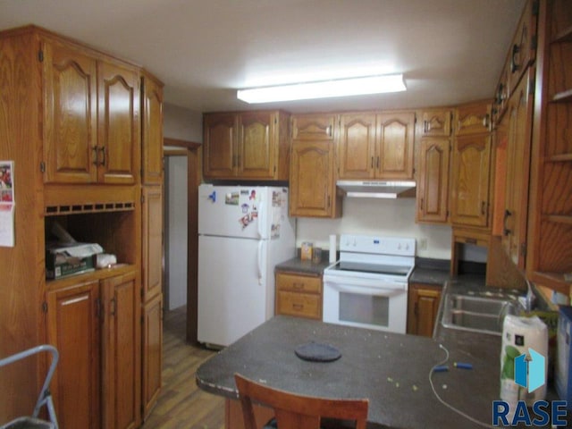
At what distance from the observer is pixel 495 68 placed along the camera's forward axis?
2398mm

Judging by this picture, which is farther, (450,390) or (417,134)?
(417,134)

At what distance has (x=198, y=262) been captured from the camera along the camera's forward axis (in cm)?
406

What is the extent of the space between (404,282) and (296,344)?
5.71 feet

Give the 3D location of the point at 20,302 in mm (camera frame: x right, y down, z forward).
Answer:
(-1287, 426, 2006)

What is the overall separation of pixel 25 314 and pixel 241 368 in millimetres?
1159

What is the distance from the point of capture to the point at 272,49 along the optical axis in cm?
217

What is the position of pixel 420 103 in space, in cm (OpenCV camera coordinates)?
(109, -90, 337)

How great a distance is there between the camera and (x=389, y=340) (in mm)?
1969

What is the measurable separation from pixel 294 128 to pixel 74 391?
2772 mm

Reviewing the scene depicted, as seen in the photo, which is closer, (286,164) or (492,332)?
(492,332)

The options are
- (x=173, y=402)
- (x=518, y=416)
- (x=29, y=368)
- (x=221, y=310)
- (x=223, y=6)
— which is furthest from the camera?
(x=221, y=310)

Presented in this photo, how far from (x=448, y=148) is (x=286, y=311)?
2018 millimetres

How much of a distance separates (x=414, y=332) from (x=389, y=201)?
1.27 meters

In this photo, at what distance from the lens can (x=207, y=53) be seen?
7.35ft

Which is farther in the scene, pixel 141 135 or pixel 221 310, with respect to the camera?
pixel 221 310

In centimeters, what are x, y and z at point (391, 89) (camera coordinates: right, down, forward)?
(69, -82, 274)

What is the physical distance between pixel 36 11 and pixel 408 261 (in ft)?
11.0

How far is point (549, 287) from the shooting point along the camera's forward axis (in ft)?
4.26

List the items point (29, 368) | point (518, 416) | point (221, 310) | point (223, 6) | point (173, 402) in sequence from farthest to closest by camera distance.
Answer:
point (221, 310) > point (173, 402) > point (29, 368) > point (223, 6) > point (518, 416)

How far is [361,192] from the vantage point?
377 cm

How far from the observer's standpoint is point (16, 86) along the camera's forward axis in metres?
1.95

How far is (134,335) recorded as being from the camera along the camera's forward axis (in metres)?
2.61
